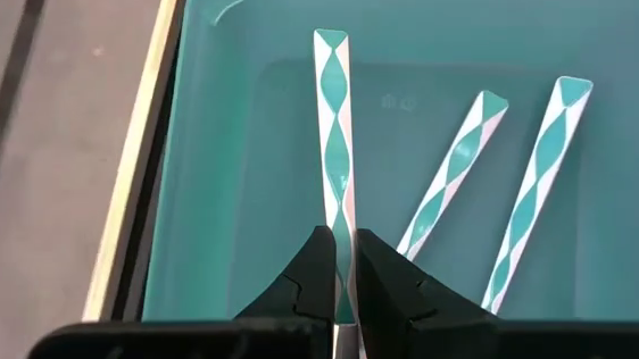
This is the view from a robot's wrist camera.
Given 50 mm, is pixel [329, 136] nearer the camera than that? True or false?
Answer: false
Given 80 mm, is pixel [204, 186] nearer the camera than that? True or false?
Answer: false
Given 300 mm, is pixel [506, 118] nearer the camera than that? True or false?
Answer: true
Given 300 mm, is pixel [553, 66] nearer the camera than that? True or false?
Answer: true
